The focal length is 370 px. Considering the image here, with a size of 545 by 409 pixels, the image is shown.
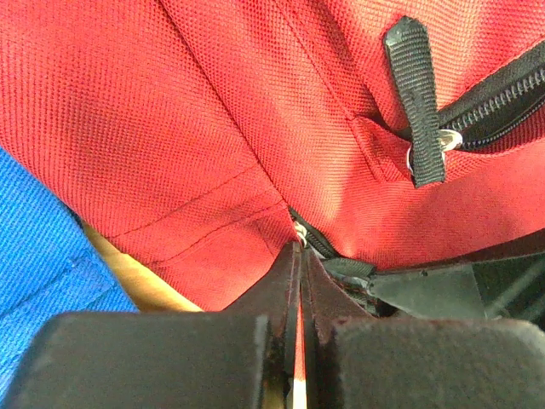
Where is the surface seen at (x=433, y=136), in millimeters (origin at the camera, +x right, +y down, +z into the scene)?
(45, -19, 99)

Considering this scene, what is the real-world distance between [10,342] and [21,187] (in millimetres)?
47

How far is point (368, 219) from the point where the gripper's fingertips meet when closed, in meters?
0.032

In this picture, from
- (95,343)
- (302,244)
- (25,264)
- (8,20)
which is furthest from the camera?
(302,244)

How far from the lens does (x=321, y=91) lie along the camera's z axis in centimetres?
10.4

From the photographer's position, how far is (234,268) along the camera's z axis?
0.150m

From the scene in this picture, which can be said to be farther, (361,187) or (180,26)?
(361,187)

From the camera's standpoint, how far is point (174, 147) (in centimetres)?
11.4

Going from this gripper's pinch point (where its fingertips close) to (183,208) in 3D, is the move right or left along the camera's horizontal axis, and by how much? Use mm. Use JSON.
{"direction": "left", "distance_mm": 41}

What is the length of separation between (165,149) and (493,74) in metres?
0.096

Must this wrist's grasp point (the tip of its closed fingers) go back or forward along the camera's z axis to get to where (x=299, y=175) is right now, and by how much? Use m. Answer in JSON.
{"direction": "back", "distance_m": 0.023}

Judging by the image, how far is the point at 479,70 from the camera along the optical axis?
3.74 inches

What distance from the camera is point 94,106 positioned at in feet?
0.334

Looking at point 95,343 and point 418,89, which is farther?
point 418,89

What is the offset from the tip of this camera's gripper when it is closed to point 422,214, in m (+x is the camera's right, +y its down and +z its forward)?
(0.055, -0.016, 0.009)

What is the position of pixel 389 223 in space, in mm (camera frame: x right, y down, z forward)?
(51, 8, 157)

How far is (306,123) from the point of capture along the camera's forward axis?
4.39 inches

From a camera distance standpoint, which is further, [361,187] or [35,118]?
[361,187]

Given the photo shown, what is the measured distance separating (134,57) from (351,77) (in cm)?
5.6

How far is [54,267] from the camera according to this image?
0.124 meters

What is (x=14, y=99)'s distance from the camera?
0.098 meters

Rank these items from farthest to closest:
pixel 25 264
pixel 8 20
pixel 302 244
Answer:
pixel 302 244 > pixel 25 264 > pixel 8 20

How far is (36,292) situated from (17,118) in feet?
0.180

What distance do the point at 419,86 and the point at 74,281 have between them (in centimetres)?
12.0

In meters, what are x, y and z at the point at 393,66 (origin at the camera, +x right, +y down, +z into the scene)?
(0.029, -0.033, 0.085)

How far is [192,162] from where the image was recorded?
0.118m
